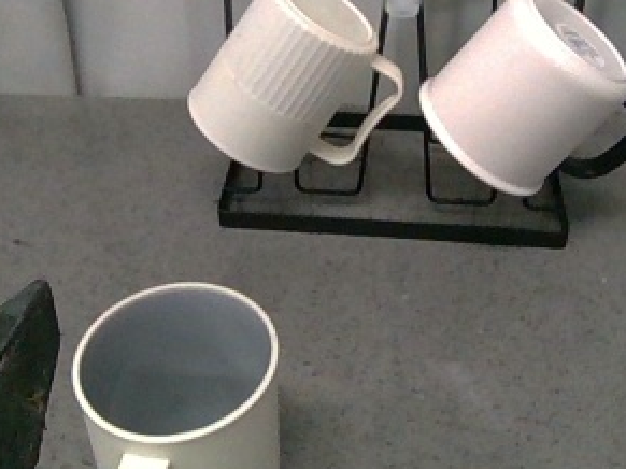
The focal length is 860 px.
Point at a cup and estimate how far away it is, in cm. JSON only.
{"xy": [175, 368], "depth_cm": 40.1}
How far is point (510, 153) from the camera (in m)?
0.48
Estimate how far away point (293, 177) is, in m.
0.60
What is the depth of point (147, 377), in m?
0.39
